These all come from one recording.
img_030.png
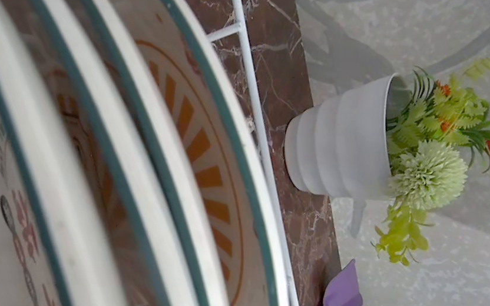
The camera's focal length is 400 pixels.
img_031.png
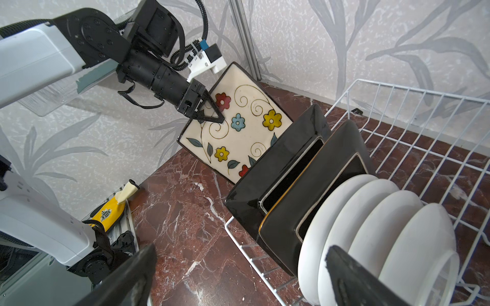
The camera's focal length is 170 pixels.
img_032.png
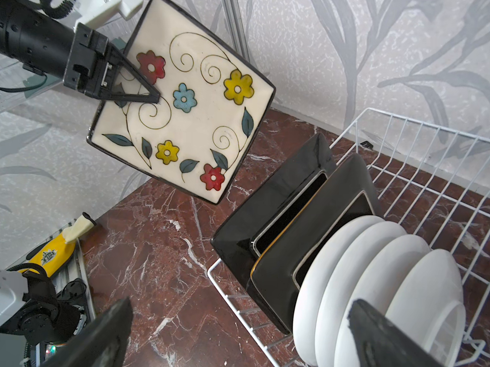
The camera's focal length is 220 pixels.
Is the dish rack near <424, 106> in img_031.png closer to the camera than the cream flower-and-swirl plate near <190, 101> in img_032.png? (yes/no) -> no
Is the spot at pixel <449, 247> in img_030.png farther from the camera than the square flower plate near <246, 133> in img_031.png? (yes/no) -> yes
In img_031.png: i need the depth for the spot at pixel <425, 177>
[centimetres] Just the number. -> 35.3
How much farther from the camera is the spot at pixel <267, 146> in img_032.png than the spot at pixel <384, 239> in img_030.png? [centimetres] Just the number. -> 17.2
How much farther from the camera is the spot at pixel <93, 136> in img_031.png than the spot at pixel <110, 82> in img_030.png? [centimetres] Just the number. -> 49.9
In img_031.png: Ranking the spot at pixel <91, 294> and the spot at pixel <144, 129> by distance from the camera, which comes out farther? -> spot at pixel <144, 129>
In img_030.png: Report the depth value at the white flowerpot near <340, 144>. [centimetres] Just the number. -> 46.7
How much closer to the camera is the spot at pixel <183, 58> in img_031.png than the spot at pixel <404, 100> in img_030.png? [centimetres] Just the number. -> 15.0
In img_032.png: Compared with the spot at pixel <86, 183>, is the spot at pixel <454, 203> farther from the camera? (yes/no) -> no
